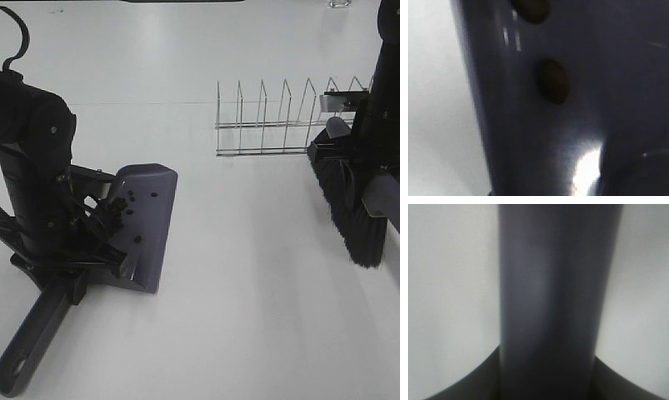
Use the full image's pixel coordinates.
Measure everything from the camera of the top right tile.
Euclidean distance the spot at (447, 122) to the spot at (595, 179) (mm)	51
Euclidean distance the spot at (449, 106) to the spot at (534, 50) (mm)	33
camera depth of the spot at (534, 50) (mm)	111
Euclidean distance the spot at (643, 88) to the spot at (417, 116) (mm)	71
